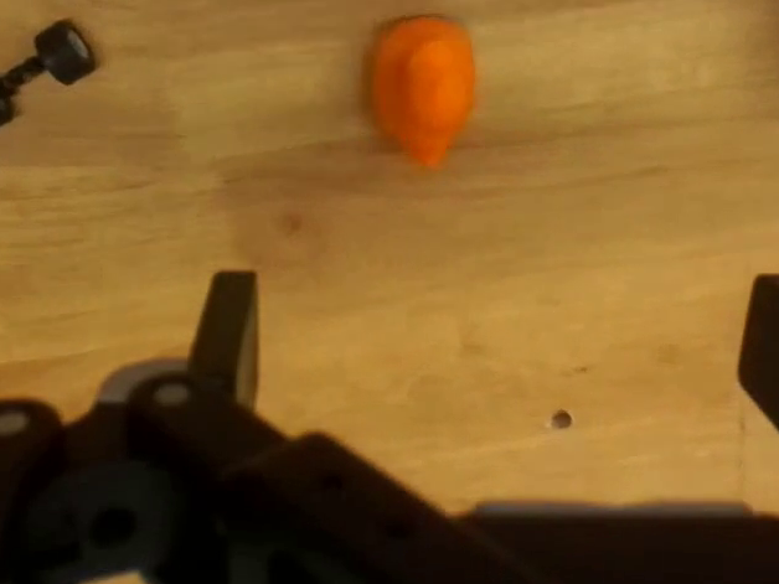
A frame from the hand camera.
Give your best guess for how wide the orange rubber duck @ x=422, y=68 is. A rough figure will do. -> 4 centimeters.
Next: overall length of the orange rubber duck @ x=422, y=68. A rough figure will do. -> 5 centimeters.
